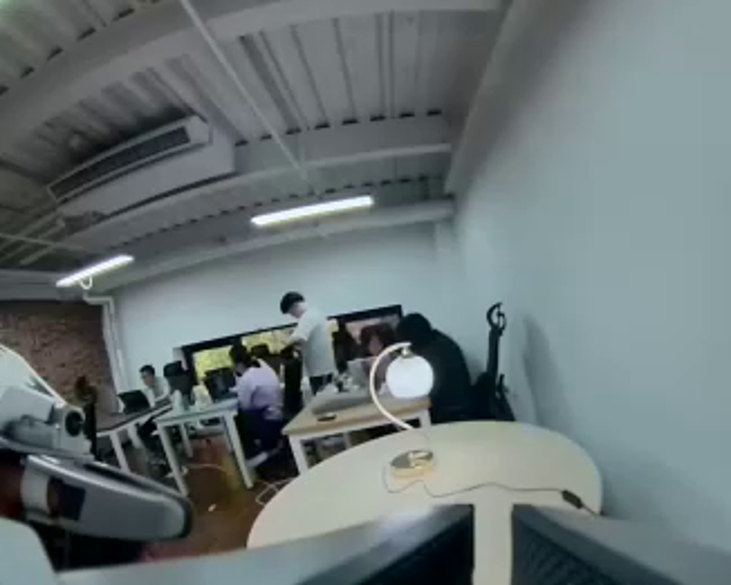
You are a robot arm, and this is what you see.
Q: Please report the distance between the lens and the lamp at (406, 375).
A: 0.95 meters
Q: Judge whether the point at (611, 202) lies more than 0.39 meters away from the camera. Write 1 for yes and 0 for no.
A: 1
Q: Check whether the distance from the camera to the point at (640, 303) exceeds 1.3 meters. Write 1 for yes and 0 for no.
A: 0
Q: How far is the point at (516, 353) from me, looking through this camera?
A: 2.19 meters
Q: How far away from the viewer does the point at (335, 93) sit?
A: 2.55 meters
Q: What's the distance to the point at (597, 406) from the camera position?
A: 1.11 meters
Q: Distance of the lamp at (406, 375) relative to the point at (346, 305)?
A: 3.53 meters
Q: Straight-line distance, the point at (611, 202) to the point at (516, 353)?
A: 1.51 meters
